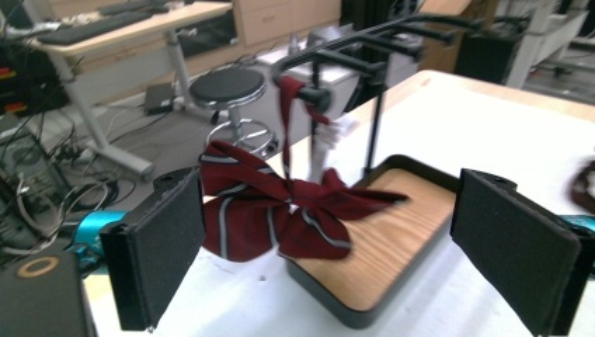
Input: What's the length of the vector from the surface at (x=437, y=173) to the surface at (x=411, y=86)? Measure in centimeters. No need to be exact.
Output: about 35 centimeters
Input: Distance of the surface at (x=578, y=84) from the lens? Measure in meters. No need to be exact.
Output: about 1.83 meters
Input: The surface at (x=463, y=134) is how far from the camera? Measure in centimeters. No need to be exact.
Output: about 46 centimeters
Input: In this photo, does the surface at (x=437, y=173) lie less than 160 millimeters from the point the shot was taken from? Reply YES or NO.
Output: NO
